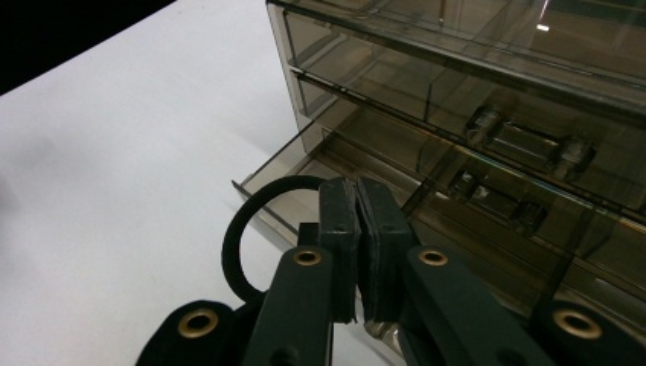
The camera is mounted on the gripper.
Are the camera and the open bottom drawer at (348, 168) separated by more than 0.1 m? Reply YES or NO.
YES
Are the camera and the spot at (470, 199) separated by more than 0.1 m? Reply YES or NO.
YES
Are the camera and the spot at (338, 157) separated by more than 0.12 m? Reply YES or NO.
YES
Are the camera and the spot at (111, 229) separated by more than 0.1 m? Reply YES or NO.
YES
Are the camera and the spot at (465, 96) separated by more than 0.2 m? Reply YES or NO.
NO
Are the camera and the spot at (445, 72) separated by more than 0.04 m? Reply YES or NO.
YES
